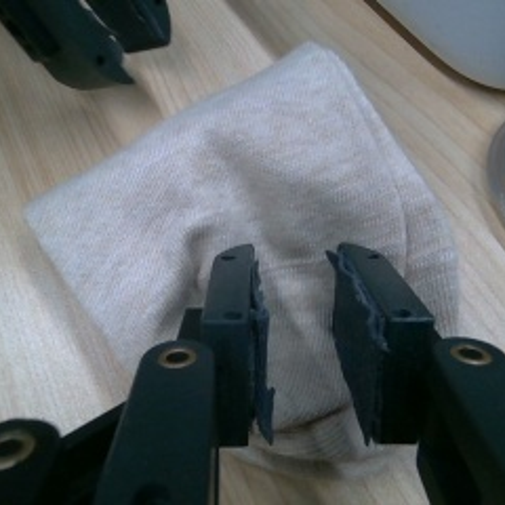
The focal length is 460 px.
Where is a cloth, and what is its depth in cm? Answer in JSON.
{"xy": [274, 171], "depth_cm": 9.7}
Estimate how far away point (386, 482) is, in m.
0.092
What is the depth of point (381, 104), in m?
0.151
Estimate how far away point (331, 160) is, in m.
0.095
